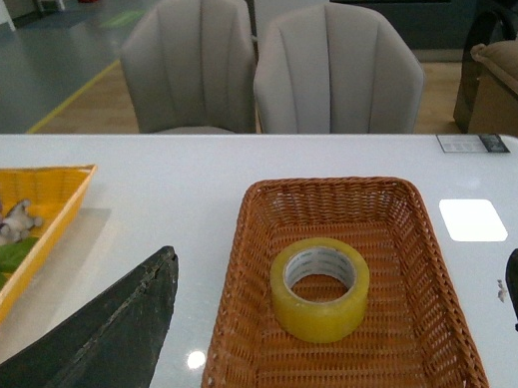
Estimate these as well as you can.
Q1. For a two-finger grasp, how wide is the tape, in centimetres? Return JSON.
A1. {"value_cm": 10.3}

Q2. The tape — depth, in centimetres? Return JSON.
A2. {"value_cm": 40.7}

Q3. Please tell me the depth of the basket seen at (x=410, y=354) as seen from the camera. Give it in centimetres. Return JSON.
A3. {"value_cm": 42.0}

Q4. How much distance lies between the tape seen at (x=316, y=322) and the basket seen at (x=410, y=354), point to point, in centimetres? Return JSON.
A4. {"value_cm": 10.8}

